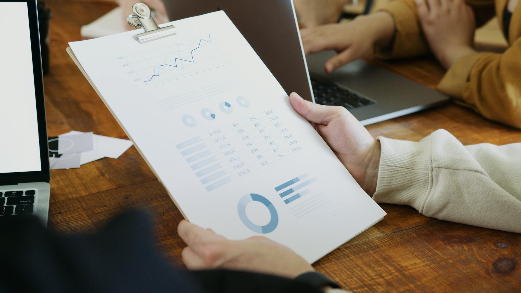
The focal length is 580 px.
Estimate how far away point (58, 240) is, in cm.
41.1
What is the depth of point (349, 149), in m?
0.596
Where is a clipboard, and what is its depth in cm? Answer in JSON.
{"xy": [231, 126], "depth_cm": 53.8}
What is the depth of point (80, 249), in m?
0.413
